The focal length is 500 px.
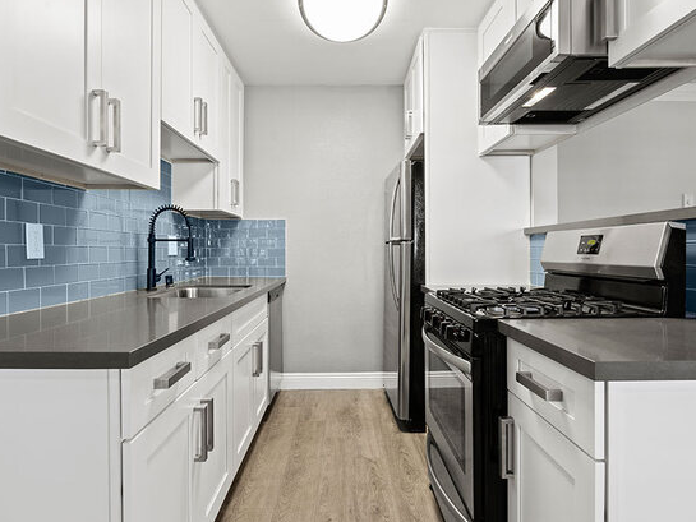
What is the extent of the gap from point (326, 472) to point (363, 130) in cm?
254

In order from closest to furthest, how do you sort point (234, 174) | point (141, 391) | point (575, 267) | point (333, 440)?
point (141, 391)
point (575, 267)
point (333, 440)
point (234, 174)

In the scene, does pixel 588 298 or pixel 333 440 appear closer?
pixel 588 298

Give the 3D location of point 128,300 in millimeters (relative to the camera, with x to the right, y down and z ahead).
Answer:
(-910, 164, 2047)

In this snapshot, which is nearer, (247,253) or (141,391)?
(141,391)

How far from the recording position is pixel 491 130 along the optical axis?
2.60 m

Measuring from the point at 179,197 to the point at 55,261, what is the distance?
1.30m

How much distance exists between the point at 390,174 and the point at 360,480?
2.09 metres

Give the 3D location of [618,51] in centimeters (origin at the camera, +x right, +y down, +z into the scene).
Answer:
(74, -57, 137)

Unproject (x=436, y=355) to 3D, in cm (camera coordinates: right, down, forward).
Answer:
(36, 39, 205)

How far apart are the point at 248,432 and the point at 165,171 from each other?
62.2 inches

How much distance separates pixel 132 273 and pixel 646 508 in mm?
2258

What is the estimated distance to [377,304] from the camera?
3953 millimetres

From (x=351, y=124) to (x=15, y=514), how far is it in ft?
11.1

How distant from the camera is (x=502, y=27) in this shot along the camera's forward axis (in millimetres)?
2416

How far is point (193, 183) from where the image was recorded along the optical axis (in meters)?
3.04

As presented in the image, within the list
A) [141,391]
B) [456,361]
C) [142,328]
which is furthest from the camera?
[456,361]

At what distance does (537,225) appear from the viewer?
279cm

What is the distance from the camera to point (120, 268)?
2.32m

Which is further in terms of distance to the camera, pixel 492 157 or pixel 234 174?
pixel 234 174

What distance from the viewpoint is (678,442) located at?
0.96 m

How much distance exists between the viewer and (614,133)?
2.05 metres

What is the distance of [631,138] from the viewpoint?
6.36 feet
